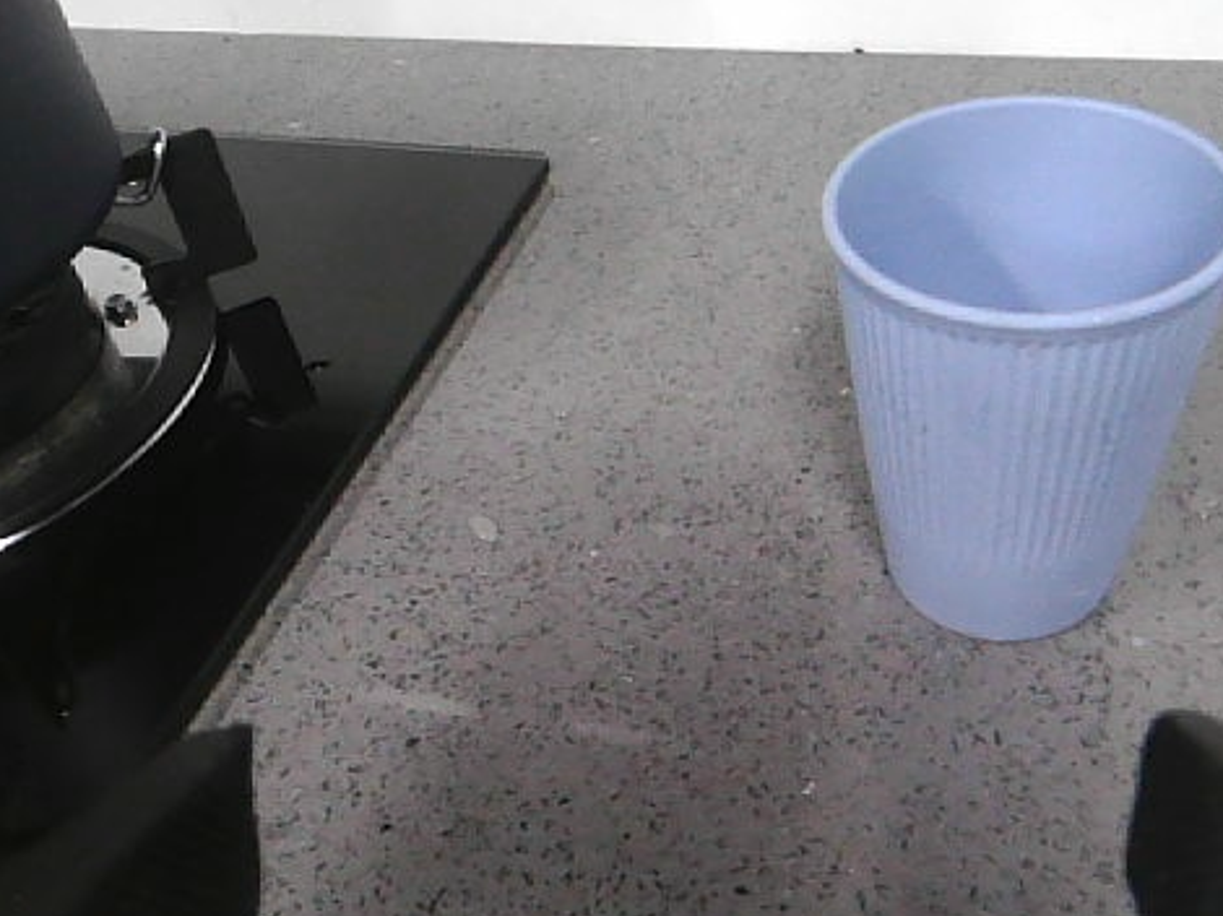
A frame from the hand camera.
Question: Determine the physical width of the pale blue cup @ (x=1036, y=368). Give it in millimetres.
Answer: 73

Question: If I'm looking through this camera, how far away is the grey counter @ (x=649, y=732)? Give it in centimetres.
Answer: 29.9

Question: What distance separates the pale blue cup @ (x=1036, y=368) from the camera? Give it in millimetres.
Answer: 231

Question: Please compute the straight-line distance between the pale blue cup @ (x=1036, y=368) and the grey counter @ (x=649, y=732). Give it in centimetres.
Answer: 12.8

